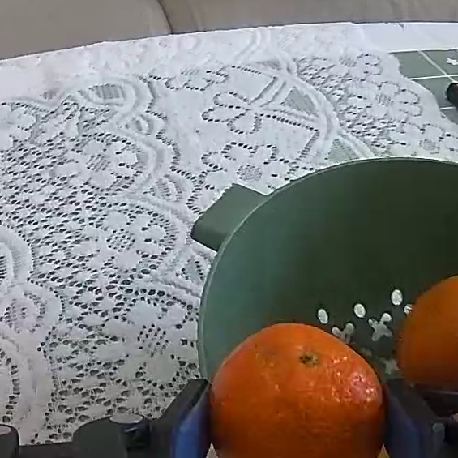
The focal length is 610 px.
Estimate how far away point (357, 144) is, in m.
0.420
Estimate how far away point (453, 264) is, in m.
0.297
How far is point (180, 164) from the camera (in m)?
0.377
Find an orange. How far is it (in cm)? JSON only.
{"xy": [297, 416], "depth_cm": 12.7}
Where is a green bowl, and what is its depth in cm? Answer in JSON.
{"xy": [338, 251], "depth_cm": 27.7}
